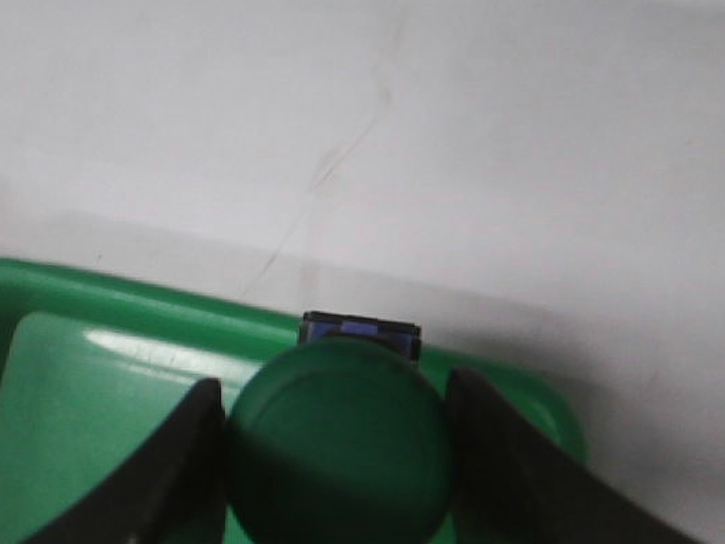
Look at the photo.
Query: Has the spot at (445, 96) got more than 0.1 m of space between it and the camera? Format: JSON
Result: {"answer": true}
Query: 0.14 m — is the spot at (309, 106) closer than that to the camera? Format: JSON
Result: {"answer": false}
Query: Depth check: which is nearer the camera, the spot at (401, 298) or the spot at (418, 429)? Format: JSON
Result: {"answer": "spot at (418, 429)"}
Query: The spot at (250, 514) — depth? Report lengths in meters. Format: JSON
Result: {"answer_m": 0.104}
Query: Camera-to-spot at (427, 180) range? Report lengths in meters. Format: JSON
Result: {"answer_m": 0.281}
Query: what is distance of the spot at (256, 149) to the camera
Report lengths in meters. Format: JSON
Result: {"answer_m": 0.287}
